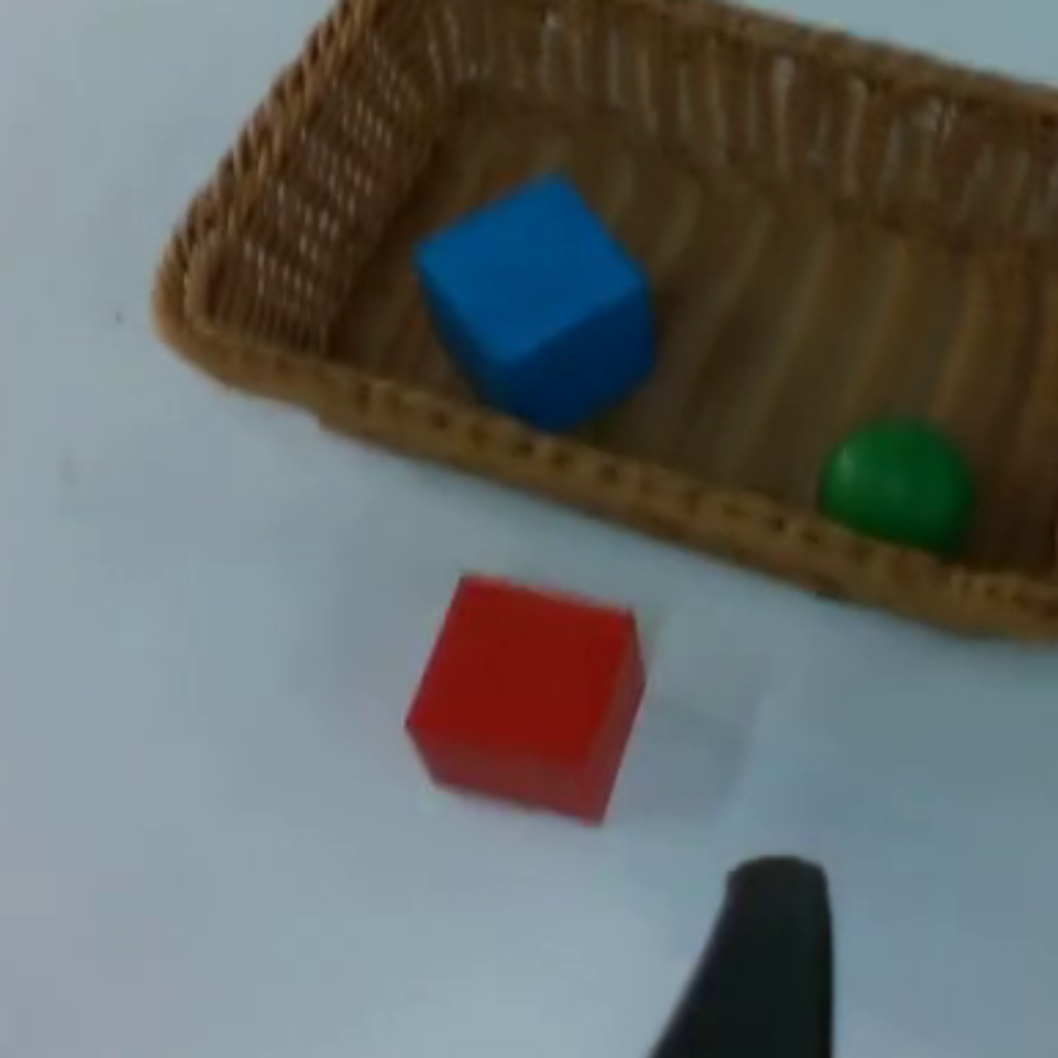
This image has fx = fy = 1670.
Q1. Not the length, the width: how wide is the blue block? Measure in centimetres. Round it. Format: JSON
A1. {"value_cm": 6}

Q2. How far is the blue block from me, looking through this camera? Measure in centimetres. Round it. Format: JSON
A2. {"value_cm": 47}

Q3. Which one's further back, the red cube or the basket? Format: JSON
A3. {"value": "basket"}

